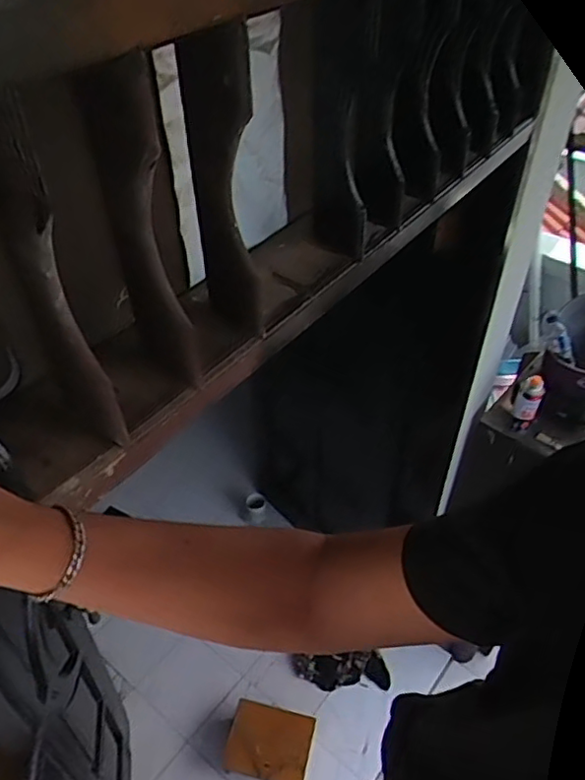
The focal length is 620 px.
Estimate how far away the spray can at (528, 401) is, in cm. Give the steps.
Edges: (538, 375), (519, 420)
True span ~ 12.7 cm
Span in pixels = sqrt((538 - 519)**2 + (420 - 375)**2) = 49 px
Depth = focal length * true span / span in pixels = 620 * 12.7 / 49 = 160.7 cm
